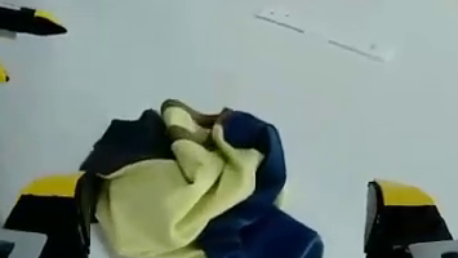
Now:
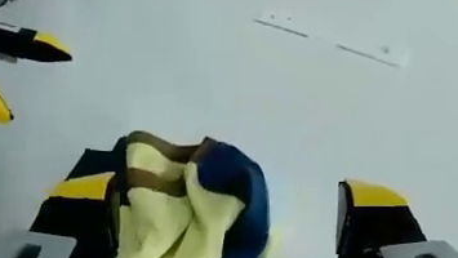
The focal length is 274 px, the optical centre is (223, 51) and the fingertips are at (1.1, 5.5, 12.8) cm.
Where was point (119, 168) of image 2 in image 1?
[149, 133]
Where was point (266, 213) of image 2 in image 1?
[283, 159]
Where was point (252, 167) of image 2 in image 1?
[269, 126]
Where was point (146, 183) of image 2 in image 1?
[187, 137]
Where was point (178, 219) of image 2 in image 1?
[216, 164]
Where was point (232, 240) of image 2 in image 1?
[258, 181]
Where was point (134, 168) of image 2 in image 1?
[175, 125]
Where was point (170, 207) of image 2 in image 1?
[208, 155]
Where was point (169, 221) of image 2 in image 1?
[210, 163]
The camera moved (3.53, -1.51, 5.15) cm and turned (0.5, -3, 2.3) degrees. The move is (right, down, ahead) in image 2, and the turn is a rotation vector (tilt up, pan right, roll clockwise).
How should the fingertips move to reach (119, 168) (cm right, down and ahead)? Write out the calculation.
Same point in image 1: (149, 133)
Lens distortion: too large to triangulate
Depth ~ 21.7 cm
Right of the camera ~ -9.3 cm
Down from the camera ~ 10.5 cm
Offset = (right, down, depth) - fingertips = (-9.3, 10.5, 21.7) - (1.1, 5.5, 12.8) = (-10.4, 5.0, 8.9) cm
Between the fingers? no
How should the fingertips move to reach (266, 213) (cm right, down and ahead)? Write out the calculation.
Same point in image 1: (283, 159)
Lens distortion: too large to triangulate
Depth ~ 14.8 cm
Right of the camera ~ 2.7 cm
Down from the camera ~ 10.1 cm
Offset = (right, down, depth) - fingertips = (2.7, 10.1, 14.8) - (1.1, 5.5, 12.8) = (1.6, 4.6, 2.0) cm
Between the fingers? no
